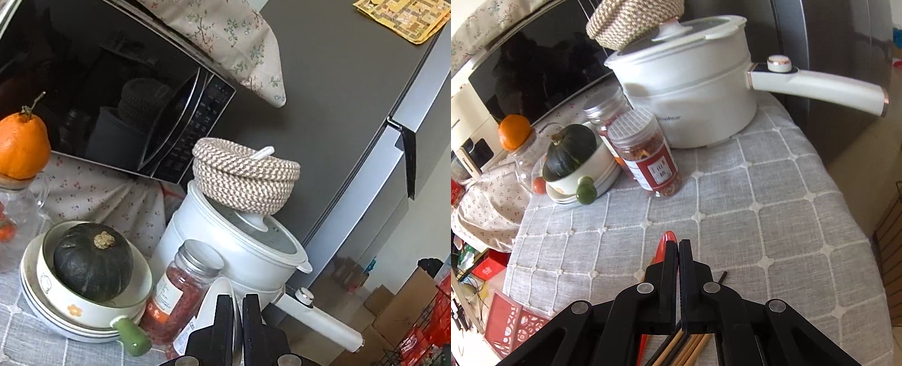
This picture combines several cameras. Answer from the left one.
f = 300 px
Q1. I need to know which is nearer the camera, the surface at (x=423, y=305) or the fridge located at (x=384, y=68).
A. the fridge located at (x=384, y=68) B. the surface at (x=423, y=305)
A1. A.

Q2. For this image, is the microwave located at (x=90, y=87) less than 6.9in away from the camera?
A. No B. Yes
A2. A.

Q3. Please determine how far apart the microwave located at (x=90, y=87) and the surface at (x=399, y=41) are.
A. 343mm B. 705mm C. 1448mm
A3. B.

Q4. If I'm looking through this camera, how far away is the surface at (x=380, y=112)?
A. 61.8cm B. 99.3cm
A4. A.

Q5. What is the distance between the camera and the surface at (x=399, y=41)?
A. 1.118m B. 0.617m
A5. B.

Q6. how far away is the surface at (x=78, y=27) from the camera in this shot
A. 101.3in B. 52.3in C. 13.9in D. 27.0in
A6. C.

